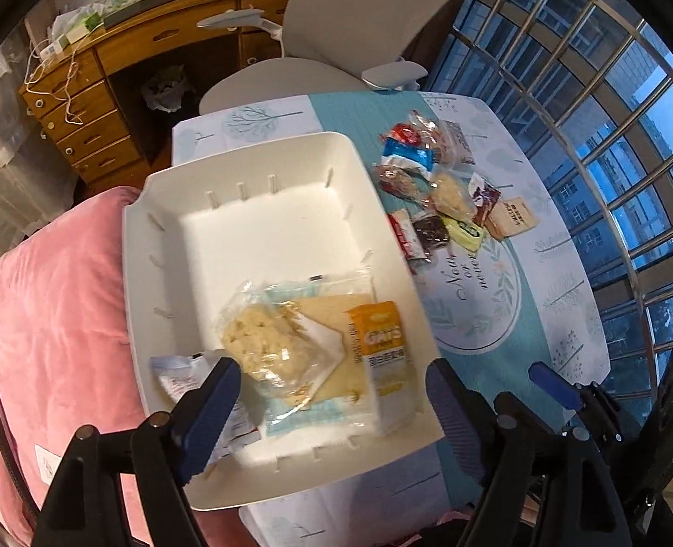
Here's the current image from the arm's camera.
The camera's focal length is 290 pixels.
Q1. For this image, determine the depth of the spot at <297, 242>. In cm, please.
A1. Approx. 32.8 centimeters

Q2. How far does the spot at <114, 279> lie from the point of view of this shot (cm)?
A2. Approx. 39.7 centimeters

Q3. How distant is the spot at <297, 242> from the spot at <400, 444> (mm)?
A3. Approx. 239 millimeters

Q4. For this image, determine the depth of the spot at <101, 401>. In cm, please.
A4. Approx. 32.2 centimeters

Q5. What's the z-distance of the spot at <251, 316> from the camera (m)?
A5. Approx. 0.259 meters

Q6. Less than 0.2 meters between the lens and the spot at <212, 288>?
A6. No

